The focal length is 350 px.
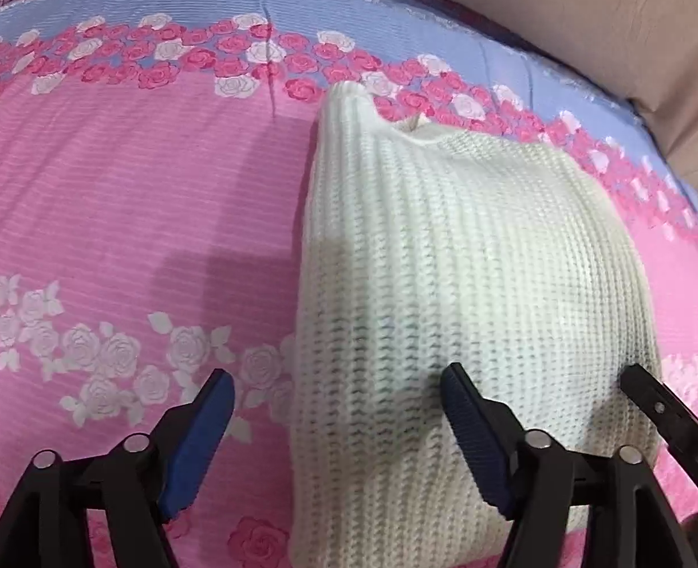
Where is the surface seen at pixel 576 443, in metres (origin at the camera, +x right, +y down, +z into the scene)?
(0.127, 0.089, 0.152)

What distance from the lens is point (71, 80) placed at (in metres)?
0.201

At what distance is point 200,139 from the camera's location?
0.693 feet

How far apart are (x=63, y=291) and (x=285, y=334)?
0.136 meters

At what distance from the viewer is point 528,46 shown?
15.83 inches

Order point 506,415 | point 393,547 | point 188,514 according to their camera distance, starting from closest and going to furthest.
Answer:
1. point 506,415
2. point 393,547
3. point 188,514

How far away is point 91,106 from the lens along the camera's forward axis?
0.650ft

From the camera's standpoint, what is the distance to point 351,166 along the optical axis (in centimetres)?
16.4

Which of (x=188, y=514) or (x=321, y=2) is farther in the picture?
(x=321, y=2)

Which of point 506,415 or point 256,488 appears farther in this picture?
point 256,488

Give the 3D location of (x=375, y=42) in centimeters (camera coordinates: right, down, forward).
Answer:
(3.0, -24.6, 30.0)

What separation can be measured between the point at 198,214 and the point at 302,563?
0.194m

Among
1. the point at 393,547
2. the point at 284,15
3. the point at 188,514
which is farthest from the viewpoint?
the point at 284,15

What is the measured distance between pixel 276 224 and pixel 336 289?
0.281 ft

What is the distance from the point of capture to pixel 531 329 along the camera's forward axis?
0.148m

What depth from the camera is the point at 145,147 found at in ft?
0.653

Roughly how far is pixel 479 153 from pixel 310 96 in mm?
136

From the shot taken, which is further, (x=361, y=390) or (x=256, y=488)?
(x=256, y=488)

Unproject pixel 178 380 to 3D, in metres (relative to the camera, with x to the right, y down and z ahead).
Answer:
(-0.087, 0.050, 0.162)

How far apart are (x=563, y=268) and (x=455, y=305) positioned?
0.261ft

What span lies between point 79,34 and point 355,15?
1.028 feet

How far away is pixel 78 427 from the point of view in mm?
136

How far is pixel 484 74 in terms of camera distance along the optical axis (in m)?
0.327
